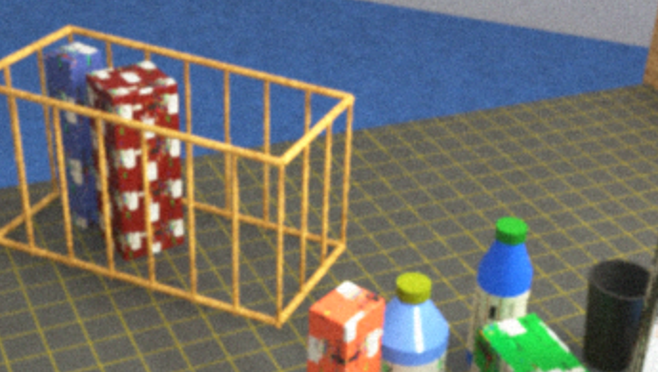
The depth of point column 637, row 294 exceeds that of point column 431, row 325 by 5.7 in.
The z-distance from the camera to the cup located at column 613, row 313 is 40.0 in.
Of point column 554, row 292 and the bottle located at column 411, row 365, the lower depth value goes to the bottle located at column 411, row 365.
Comparing point column 266, row 329 and point column 626, row 197, the more distant object is point column 626, row 197.
Point column 210, row 180 sits 53.8 in from the camera.
The image puts point column 489, row 313 at a depth of 40.2 in.
